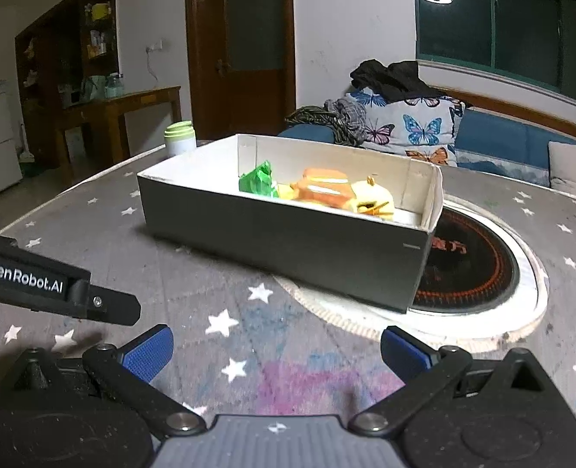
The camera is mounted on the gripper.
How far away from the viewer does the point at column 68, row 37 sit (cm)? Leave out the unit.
254.7
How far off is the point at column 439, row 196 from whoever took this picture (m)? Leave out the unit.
0.260
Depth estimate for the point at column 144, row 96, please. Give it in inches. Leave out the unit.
77.9
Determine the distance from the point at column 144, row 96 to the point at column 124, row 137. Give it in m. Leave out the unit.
0.955
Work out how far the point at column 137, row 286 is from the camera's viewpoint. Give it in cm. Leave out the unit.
26.1
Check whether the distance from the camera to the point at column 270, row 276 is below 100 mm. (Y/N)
N
